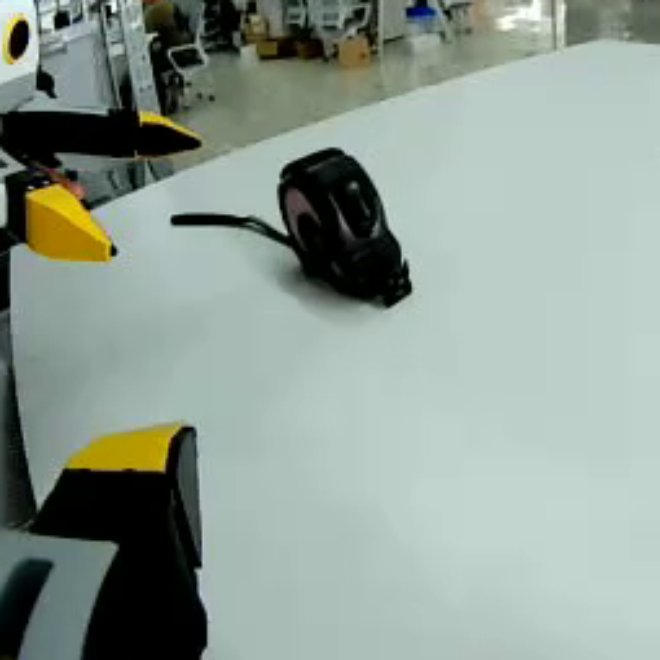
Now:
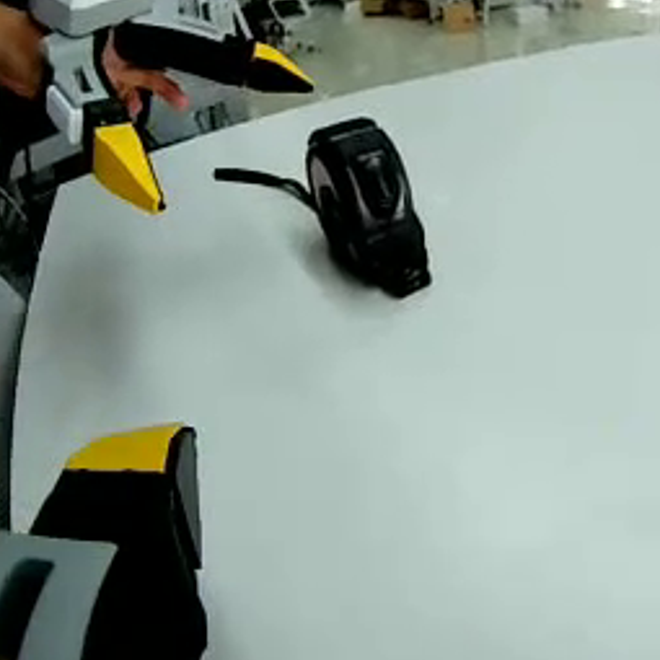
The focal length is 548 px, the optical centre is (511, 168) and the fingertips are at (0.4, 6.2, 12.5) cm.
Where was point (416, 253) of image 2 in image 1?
[396, 265]
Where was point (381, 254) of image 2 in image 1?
[366, 269]
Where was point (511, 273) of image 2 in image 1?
[481, 275]
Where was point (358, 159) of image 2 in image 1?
[339, 184]
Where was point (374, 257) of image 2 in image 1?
[359, 273]
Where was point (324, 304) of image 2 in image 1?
[310, 320]
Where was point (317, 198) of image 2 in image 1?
[289, 228]
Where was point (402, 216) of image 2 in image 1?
[378, 234]
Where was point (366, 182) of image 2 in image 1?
[347, 205]
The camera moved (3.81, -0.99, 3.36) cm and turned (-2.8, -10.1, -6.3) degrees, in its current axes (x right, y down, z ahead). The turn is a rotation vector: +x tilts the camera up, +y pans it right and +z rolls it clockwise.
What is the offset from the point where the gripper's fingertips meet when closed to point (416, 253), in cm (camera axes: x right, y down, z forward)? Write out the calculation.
In image 1: (396, 265)
Lens distortion: small
Corrected for the turn = (396, 265) rotated by (2.8, 10.1, 6.3) degrees = (486, 228)
Shift in x = 486 - 416 = 70 px
Pixels from centre = 486 - 511 = -25 px
Depth = (focal length · move right - pixels from centre · move ahead) / shift = (548 · 3.81 - (-25) · 3.36) / 70 = (2087.88 - (-84)) / 70 = 2171.88 / 70 = 31.0 cm
Right of the camera ≈ -5.5 cm
Down from the camera ≈ 4.9 cm
Offset = (right, down, depth) - fingertips = (-5.5, 4.9, 31.0) - (0.4, 6.2, 12.5) = (-5.9, -1.3, 18.5) cm
Would closing now pinch that exact spot? no
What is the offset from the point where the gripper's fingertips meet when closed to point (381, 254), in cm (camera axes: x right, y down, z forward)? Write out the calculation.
In image 1: (366, 269)
Lens distortion: small
Corrected for the turn = (366, 269) rotated by (2.8, 10.1, 6.3) degrees = (458, 228)
Shift in x = 458 - 381 = 77 px
Pixels from centre = 458 - 511 = -53 px
Depth = (focal length · move right - pixels from centre · move ahead) / shift = (548 · 3.81 - (-53) · 3.36) / 77 = (2087.88 - (-178.08)) / 77 = 2265.96 / 77 = 29.4 cm
Right of the camera ≈ -7.2 cm
Down from the camera ≈ 4.8 cm
Offset = (right, down, depth) - fingertips = (-7.2, 4.8, 29.4) - (0.4, 6.2, 12.5) = (-7.6, -1.4, 16.9) cm
Would closing now pinch that exact spot? no
